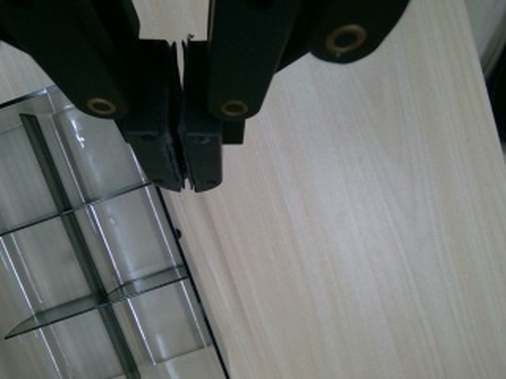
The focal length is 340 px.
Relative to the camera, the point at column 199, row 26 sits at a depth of 20.9 centimetres.
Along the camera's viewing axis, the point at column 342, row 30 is 5.3 centimetres out.
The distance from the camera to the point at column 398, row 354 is 24.9 centimetres.
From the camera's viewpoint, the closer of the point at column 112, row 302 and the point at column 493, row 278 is the point at column 112, row 302.
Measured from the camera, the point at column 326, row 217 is 23.2 centimetres away.
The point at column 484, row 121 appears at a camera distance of 23.8 centimetres.
